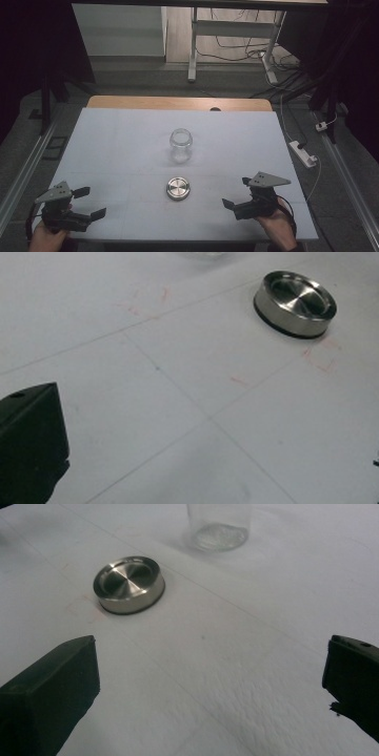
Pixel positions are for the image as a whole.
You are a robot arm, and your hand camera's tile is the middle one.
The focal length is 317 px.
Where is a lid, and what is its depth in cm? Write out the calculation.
Location: (295, 303)
Edge pixels: (260, 287), (330, 323)
Apparent size = sqrt((330 - 260)^2 + (323 - 287)^2) = 79 px
Physical size ≈ 6.7 cm
Depth = focal length * physical size / apparent size = 317 * 6.7 / 79 = 26.9 cm
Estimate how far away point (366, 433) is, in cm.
22.4
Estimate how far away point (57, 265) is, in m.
0.243
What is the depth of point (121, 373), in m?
0.197
